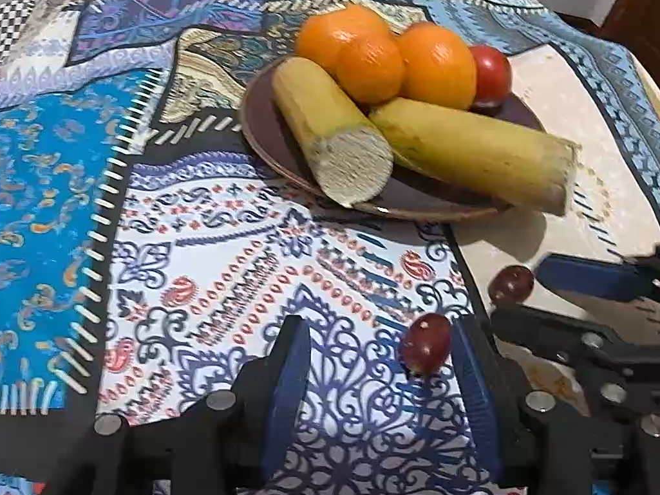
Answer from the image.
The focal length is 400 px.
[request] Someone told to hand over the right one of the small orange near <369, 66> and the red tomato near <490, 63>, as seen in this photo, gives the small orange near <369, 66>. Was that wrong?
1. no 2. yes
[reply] 2. yes
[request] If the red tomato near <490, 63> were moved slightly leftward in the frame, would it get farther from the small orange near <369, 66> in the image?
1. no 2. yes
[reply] 1. no
